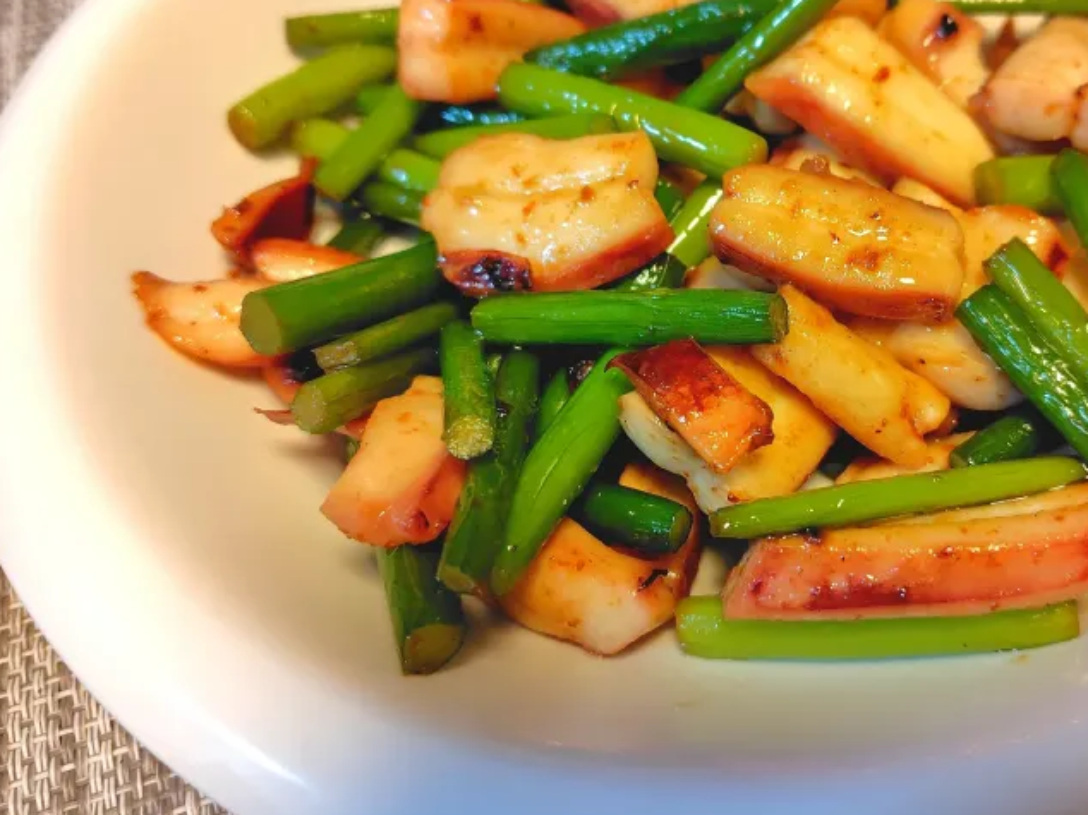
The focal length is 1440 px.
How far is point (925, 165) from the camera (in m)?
0.204
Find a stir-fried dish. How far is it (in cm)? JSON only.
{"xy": [761, 270], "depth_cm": 18.3}
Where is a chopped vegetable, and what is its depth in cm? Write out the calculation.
Location: (867, 633)
Edge pixels: (678, 637), (1076, 630)
Apparent size = √((1076 − 678)² + (637 − 630)²) = 398 px
Real size ≈ 4.7 cm
Distance = focal length × real size / apparent size = 1440 × 4.7 / 398 = 17.0 cm
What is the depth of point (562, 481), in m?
0.179
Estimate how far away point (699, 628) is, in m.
0.173
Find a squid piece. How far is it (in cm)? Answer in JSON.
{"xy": [936, 561], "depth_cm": 16.7}
